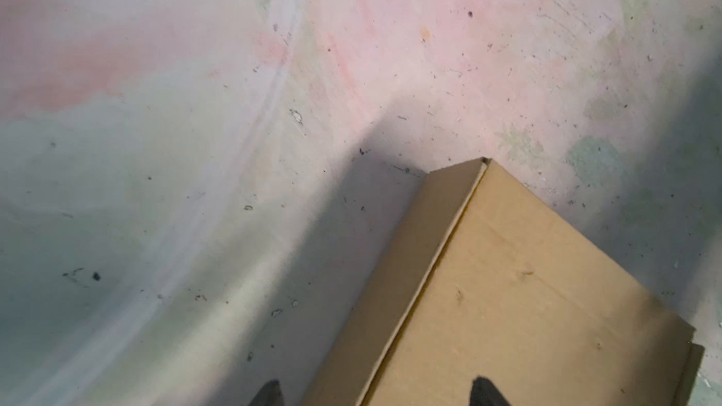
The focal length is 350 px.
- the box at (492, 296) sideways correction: right: 49 mm
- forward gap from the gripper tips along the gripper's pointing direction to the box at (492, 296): 46 mm
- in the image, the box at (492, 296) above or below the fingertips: above
